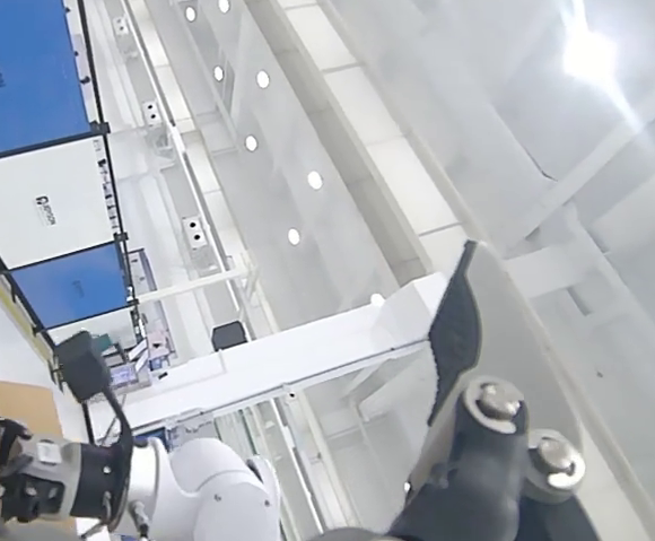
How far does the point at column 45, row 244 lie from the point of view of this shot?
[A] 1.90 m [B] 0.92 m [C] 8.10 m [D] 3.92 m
[D]
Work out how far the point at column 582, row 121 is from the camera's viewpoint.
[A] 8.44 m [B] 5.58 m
[B]
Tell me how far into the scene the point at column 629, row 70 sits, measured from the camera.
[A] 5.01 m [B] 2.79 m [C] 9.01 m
[A]
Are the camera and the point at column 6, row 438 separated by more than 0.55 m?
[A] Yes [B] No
[B]
